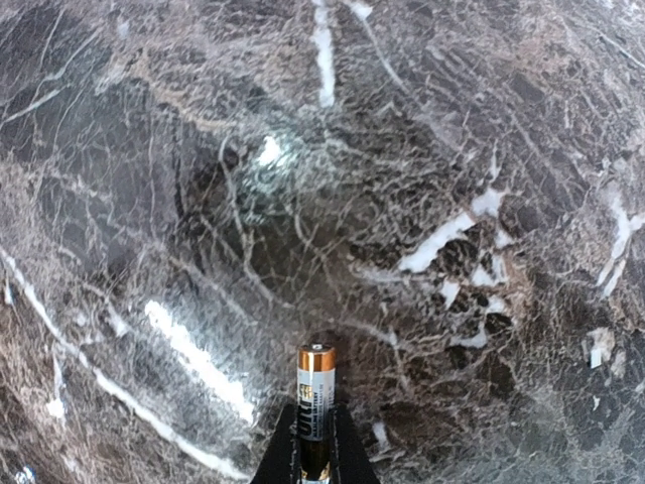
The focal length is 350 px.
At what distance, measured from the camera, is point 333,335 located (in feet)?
0.321

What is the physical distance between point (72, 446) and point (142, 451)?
4.2 cm

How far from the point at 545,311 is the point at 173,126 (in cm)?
13.7

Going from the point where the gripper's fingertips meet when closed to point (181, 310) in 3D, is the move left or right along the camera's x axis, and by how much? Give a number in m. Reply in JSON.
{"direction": "left", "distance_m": 0.042}

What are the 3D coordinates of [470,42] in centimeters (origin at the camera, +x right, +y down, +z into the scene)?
(5.4, -6.9, 9.7)

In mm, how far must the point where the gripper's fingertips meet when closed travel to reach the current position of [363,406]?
15

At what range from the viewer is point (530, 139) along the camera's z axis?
9.4cm

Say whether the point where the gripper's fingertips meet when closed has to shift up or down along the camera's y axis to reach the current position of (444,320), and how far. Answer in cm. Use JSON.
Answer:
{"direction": "up", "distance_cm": 2.9}

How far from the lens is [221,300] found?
102 mm

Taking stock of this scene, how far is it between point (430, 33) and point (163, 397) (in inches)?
6.08

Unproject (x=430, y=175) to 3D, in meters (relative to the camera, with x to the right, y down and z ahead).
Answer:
(0.035, -0.020, 0.097)

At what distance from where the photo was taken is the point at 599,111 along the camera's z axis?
9.1cm

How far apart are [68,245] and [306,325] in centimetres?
9.6

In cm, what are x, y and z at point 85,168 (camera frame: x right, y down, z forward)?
(-8.7, -2.8, 11.0)

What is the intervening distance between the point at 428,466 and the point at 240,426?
0.063m

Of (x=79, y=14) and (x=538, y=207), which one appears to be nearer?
(x=538, y=207)

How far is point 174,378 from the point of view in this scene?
102 mm

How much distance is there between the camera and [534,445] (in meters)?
0.088

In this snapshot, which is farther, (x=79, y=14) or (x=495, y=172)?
(x=79, y=14)

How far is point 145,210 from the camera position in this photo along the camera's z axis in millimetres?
106

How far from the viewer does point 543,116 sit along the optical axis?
9.3 centimetres

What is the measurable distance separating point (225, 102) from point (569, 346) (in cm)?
14.1

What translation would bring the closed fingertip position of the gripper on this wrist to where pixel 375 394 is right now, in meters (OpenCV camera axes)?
(0.018, -0.006, 0.002)

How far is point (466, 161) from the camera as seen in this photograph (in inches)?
3.78
